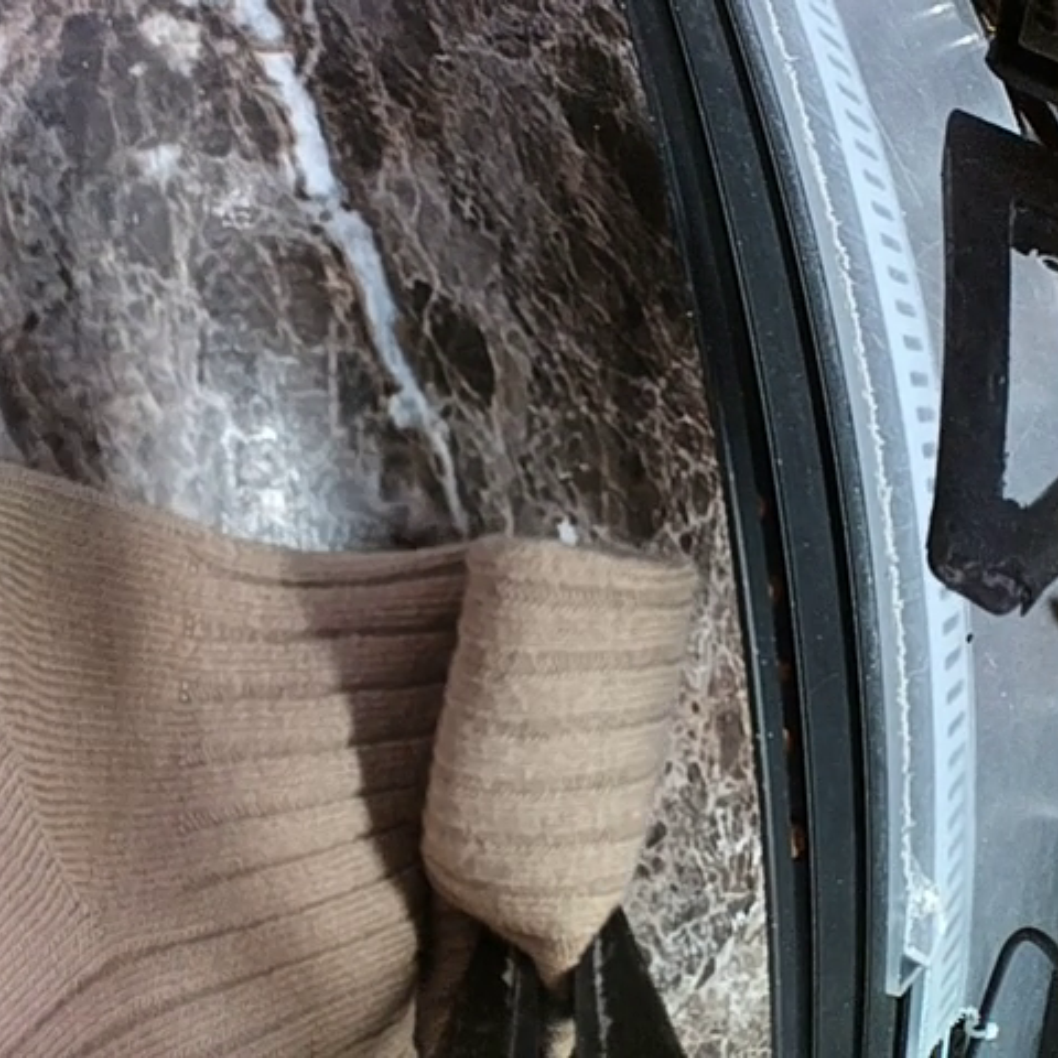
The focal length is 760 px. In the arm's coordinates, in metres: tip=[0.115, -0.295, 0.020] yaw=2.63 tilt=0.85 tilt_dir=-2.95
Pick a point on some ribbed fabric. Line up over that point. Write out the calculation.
Ribbed fabric: at (144, 732)
Going straight down, the gripper lands at: (514, 913)
Gap right in the image ≈ -0.049 m
Gap up in the image ≈ 0.031 m
Image right, in the arm's axes = (cos(yaw), sin(yaw)) = (cos(2.63), sin(2.63)) = (-0.872, 0.490)
Image up, in the arm's axes = (-sin(yaw), cos(yaw)) = (-0.490, -0.872)
Move = gap right × image right + gap up × image up = -0.049 × (-0.872, 0.490) + 0.031 × (-0.490, -0.872) = (0.028, -0.051) m
New position = tip + move = (0.115, -0.295) + (0.028, -0.051) = (0.143, -0.346) m
Distance to move = √(0.028² + (-0.051)²) = 0.058 m
Lined up to begin with (within 0.02 m)? 0.058 ≥ 0.02, so no
